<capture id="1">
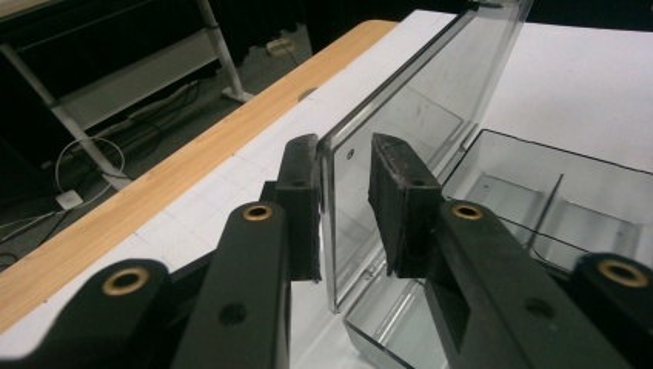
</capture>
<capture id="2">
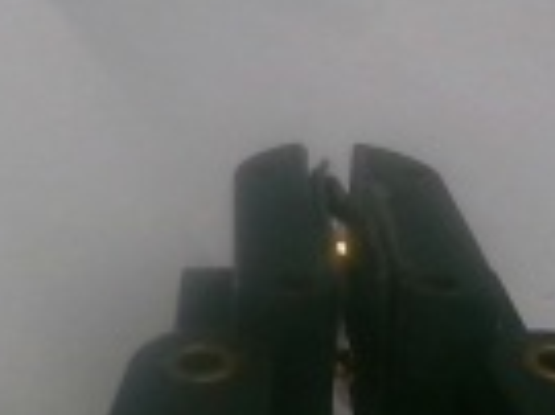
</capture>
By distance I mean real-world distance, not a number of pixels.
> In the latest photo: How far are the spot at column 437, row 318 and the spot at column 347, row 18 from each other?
Around 0.09 m, point to point.
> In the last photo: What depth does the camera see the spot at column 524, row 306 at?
It's about 0.13 m away.
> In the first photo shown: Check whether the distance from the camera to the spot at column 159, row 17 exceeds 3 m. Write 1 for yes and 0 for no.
0
